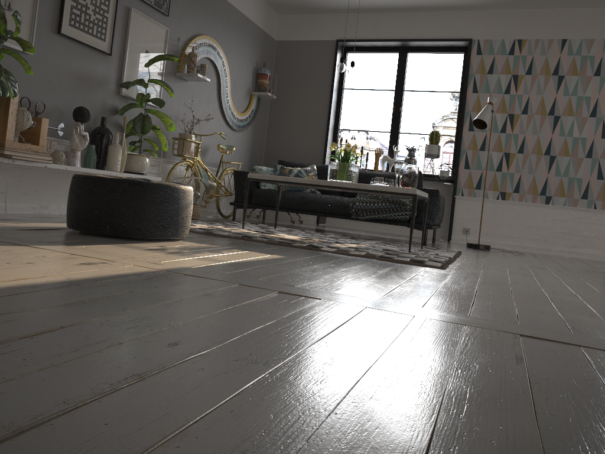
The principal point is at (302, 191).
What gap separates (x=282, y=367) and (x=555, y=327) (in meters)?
1.14

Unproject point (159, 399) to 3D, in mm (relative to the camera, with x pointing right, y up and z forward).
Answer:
(-221, -322, 810)

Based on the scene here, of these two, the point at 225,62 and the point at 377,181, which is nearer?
the point at 377,181

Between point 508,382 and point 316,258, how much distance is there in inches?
79.2

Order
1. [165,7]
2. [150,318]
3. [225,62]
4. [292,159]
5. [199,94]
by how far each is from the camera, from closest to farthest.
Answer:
[150,318]
[165,7]
[199,94]
[225,62]
[292,159]

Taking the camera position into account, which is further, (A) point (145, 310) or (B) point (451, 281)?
(B) point (451, 281)

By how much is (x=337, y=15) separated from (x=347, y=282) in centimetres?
592

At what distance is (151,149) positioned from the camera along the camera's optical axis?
5243 millimetres

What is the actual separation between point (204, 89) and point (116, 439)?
565 cm

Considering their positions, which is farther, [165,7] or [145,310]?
[165,7]

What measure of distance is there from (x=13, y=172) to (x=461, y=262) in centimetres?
333

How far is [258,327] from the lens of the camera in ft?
4.33

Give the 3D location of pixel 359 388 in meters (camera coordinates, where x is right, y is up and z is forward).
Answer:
(0.10, -0.36, 0.96)

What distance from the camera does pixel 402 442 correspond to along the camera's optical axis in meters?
0.76

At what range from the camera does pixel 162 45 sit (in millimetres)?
5207

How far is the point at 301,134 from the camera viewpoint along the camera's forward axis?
24.6 feet

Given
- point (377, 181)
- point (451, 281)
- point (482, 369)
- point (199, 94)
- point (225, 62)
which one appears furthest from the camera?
point (225, 62)

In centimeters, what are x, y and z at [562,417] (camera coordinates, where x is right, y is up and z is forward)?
(46, -40, 92)

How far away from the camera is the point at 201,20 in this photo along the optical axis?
19.2 ft

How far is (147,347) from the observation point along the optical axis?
1.06 metres

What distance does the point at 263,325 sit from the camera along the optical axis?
4.43ft

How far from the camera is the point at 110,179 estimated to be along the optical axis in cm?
290

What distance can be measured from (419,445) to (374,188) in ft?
11.1
